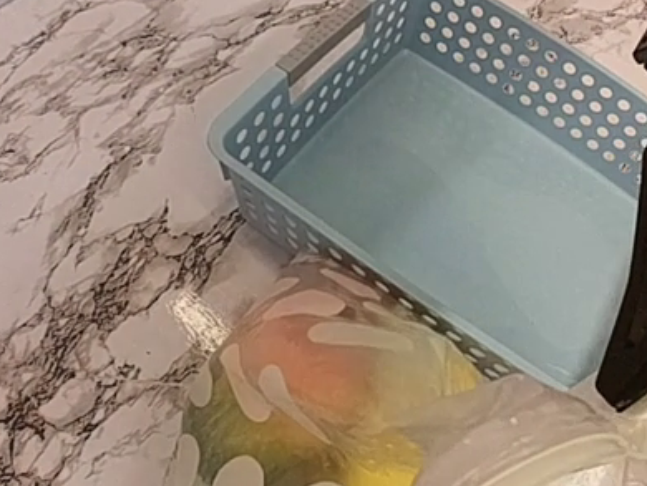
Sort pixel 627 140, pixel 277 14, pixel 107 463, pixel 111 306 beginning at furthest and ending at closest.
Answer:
pixel 277 14
pixel 627 140
pixel 111 306
pixel 107 463

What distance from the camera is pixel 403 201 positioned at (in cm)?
36.4

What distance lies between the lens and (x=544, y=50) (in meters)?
0.343

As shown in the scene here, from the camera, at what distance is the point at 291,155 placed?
369 millimetres

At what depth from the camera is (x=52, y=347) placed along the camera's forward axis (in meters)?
0.315

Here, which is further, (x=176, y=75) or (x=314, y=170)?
(x=176, y=75)

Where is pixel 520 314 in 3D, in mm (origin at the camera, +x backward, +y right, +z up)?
(-336, 123, -46)

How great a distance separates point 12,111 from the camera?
38.2 cm

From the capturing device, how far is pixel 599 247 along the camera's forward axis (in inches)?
14.14

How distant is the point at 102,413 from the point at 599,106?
0.378m

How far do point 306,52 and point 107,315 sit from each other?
0.195 meters

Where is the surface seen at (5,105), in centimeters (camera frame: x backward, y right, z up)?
(-38.4, -25.1, 10.4)

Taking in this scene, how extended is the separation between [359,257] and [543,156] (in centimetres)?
20.2

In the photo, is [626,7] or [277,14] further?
[626,7]

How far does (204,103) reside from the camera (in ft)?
1.283

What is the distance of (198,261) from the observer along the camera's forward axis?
0.343 m

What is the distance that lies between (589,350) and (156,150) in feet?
1.046
